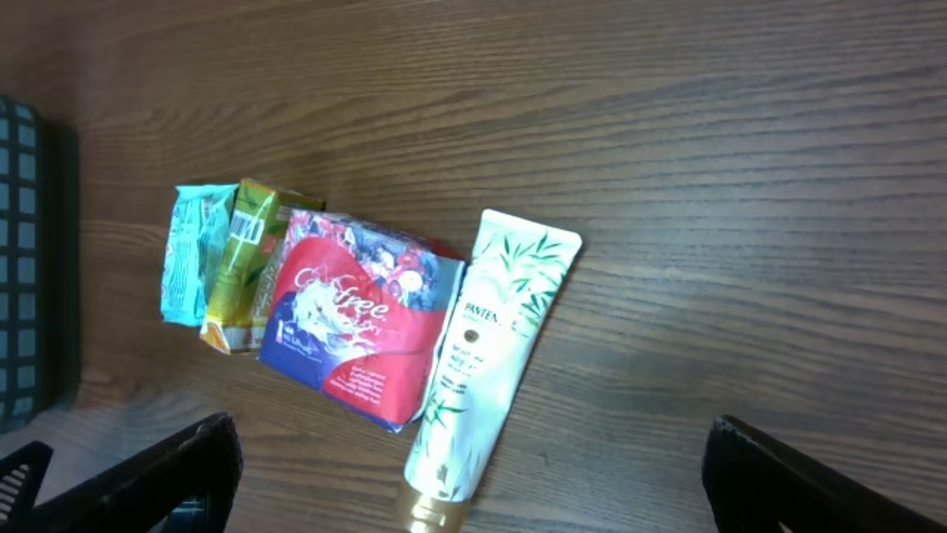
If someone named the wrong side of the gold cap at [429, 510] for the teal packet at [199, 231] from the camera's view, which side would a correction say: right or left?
left

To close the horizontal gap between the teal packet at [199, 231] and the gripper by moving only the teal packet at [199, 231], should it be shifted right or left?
right

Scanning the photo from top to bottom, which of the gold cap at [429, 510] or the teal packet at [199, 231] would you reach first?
the teal packet

